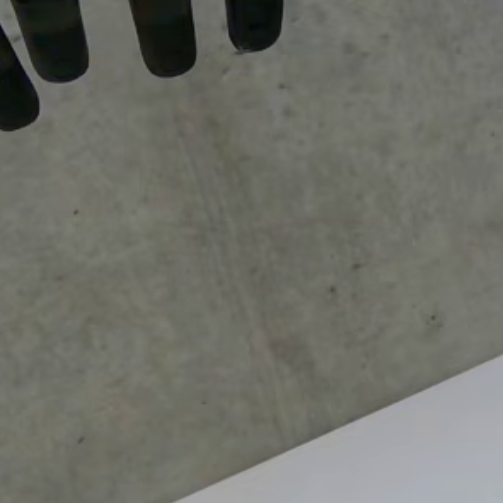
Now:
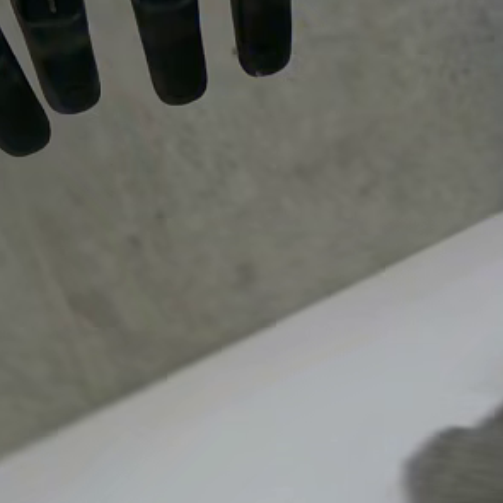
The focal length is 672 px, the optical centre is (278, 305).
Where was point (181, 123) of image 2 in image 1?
[381, 177]
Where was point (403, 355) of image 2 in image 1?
out of view
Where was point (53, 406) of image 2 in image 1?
[250, 443]
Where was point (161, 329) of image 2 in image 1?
[350, 376]
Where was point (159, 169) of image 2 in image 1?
[358, 222]
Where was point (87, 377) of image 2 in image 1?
[281, 418]
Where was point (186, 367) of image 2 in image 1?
[372, 413]
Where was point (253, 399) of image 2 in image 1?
[452, 464]
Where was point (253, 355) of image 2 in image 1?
[442, 410]
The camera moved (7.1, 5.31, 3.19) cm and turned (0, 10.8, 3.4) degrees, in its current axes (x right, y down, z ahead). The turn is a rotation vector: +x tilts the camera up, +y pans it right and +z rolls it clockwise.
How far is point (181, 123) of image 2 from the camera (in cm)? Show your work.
Match in image 1: (381, 177)
Lens distortion: small
With the camera's turn undone = (381, 177) rotated by (0, -10.8, -3.4) degrees = (246, 176)
Parallax in x = 246 - 181 = 65 px
Pixels from centre = 246 - 278 = -32 px
Depth = (focal length · move right - pixels from centre · move ahead) / parallax = (672 · 7.1 - (-32) · 3.19) / 65 = (4771.2 - (-102.08)) / 65 = 4873.28 / 65 = 75.0 cm
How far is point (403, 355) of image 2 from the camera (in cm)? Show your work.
Match in image 1: out of view, so can't triangulate
Depth by eye ≈ 56.6 cm
